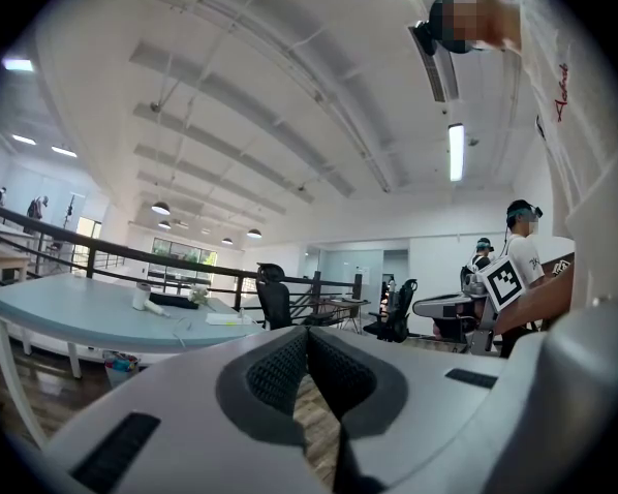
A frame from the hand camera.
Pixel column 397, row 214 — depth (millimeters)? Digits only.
3587
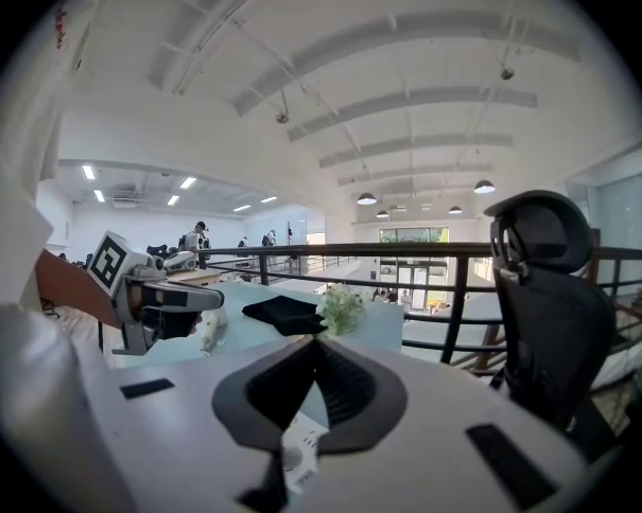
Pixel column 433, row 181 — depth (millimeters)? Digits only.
4816
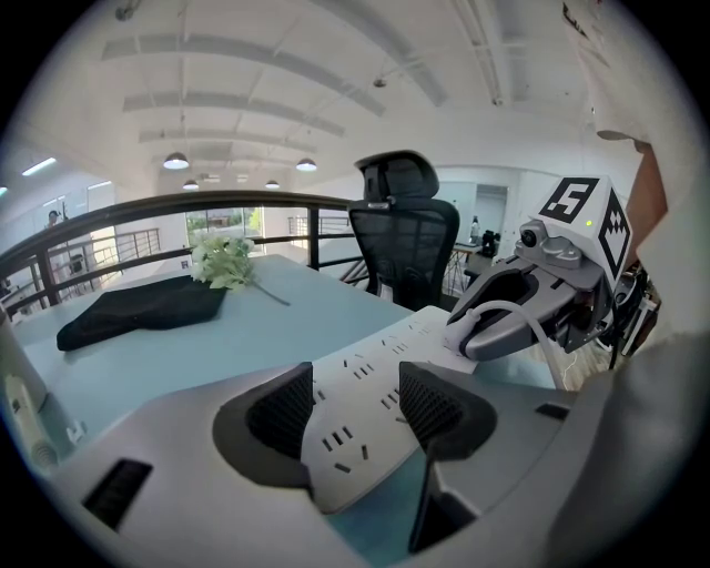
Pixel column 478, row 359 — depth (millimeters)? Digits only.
109
